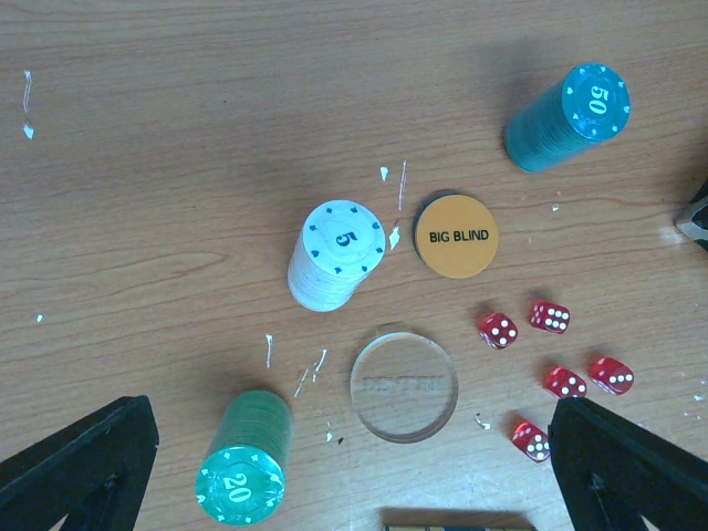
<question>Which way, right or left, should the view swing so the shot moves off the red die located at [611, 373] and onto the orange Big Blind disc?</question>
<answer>left</answer>
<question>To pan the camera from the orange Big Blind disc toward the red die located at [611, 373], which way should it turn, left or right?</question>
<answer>right</answer>
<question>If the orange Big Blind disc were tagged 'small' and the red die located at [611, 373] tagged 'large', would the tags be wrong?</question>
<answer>yes</answer>
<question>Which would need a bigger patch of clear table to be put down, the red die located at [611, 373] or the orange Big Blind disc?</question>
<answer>the orange Big Blind disc</answer>
